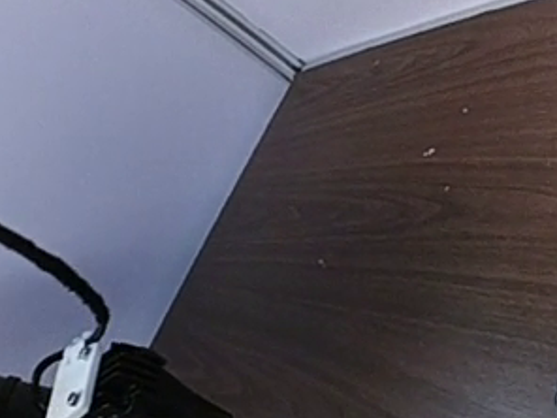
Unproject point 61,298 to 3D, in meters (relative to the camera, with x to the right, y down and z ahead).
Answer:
(-0.282, 0.113, 0.790)

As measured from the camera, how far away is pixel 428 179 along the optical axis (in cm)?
52.9

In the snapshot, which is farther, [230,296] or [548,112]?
[230,296]

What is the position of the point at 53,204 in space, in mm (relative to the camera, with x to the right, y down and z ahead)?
(-289, -10, 790)

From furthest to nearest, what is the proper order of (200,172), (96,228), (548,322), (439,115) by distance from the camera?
(200,172), (96,228), (439,115), (548,322)

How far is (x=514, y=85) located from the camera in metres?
0.506

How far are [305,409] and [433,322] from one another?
0.129 meters

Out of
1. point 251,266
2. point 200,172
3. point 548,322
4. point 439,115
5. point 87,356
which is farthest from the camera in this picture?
point 200,172

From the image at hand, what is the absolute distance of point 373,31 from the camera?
78.1 cm

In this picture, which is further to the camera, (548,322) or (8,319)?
(8,319)

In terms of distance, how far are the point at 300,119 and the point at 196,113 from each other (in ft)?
0.555

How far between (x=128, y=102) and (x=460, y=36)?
0.450m

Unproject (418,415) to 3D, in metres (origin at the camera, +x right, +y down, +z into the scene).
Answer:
(0.092, 0.132, 0.394)

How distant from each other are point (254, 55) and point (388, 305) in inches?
22.41

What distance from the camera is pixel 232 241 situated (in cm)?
76.1

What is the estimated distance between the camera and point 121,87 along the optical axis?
2.767ft

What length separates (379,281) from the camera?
1.656ft

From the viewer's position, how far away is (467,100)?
547 millimetres

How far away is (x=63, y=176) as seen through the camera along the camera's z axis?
0.797 m

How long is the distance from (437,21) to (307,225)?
267 millimetres

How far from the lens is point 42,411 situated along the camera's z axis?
0.322 meters

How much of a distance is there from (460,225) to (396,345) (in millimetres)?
102

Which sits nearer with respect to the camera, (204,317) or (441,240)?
(441,240)
